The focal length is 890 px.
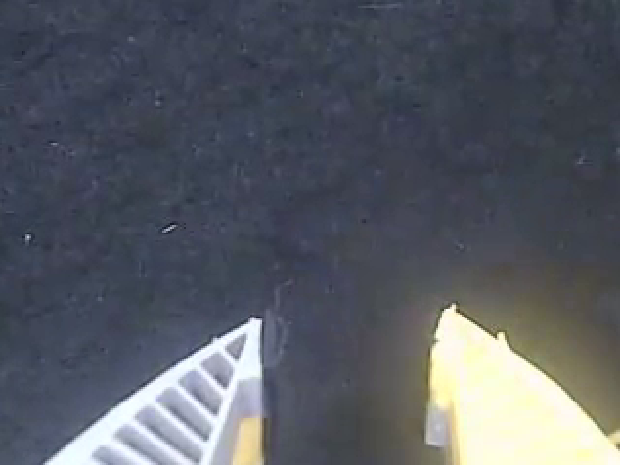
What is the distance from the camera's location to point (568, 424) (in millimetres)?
111

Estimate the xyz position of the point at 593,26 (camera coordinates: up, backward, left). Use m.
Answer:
(0.052, -0.218, -0.071)

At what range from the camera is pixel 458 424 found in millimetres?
115

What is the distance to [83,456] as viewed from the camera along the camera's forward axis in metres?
0.111

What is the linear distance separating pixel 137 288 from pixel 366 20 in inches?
3.17

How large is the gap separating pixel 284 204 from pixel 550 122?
6.9cm

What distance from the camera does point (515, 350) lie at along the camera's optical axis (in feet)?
0.642

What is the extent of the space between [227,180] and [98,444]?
0.284 feet

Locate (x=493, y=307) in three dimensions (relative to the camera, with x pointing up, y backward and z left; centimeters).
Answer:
(-1.7, -19.6, -4.1)

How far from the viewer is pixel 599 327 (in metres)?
0.200

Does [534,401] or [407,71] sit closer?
[534,401]

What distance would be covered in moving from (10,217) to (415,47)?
0.316ft

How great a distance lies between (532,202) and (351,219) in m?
0.044

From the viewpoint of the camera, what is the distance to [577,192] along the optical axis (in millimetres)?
207

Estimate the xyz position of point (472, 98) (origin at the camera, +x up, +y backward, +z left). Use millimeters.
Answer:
(31, -206, -38)

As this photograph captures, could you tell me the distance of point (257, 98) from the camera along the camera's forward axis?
0.642 feet

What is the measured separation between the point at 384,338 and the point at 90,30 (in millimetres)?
90

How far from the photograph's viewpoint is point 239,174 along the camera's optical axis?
0.627 feet

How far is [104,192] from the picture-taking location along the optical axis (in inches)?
7.27

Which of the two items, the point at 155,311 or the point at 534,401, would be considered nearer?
the point at 534,401

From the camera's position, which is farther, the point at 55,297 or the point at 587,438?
the point at 55,297
